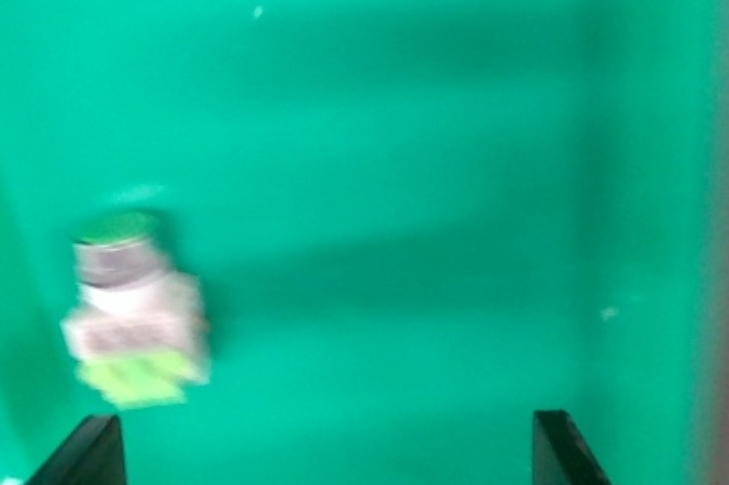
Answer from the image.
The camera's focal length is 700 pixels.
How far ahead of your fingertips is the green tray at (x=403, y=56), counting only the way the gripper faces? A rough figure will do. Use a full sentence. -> Moving straight along its axis, the tool tip reaches the level of the green tray at (x=403, y=56) after 8 centimeters.
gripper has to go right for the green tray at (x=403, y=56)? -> yes
